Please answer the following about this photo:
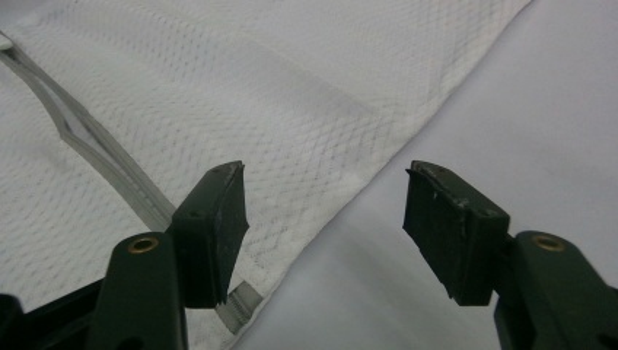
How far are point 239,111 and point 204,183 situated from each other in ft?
0.350

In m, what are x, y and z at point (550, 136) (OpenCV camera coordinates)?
(0.122, -0.019, 0.158)

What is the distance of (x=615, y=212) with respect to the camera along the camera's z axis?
13.7 cm

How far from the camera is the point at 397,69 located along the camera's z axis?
7.43 inches

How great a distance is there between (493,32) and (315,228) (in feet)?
0.539

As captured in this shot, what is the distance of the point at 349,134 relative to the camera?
169 millimetres

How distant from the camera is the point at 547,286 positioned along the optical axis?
53 millimetres

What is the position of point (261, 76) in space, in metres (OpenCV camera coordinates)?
(-0.029, -0.061, 0.196)

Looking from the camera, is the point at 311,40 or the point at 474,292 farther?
the point at 311,40

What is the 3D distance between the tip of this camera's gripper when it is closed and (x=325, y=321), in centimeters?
5.5

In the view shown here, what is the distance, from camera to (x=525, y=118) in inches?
6.48

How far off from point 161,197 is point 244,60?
10.0 centimetres

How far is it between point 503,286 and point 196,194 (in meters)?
0.073

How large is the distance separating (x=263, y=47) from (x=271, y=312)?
0.524ft

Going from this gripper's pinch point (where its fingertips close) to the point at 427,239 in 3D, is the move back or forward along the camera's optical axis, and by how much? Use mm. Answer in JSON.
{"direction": "back", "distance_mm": 28}

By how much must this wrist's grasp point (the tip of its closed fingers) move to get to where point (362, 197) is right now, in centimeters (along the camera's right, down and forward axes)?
(1.7, 0.4, 4.0)

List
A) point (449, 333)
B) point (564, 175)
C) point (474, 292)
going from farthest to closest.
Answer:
point (564, 175) → point (449, 333) → point (474, 292)

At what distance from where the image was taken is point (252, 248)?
0.469 feet

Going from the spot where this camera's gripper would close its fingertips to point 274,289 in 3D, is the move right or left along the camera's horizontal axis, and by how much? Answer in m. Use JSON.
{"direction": "left", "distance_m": 0.023}

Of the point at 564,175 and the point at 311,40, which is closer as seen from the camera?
the point at 564,175

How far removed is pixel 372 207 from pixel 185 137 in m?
0.109

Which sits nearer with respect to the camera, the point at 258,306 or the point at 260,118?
the point at 258,306

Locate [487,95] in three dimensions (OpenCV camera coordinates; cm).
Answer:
(9.9, -4.4, 17.4)

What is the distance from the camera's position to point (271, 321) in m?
0.129

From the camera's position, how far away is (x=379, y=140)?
0.166m

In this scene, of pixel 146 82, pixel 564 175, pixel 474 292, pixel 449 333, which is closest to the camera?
pixel 474 292

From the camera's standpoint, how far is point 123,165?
17.3 cm
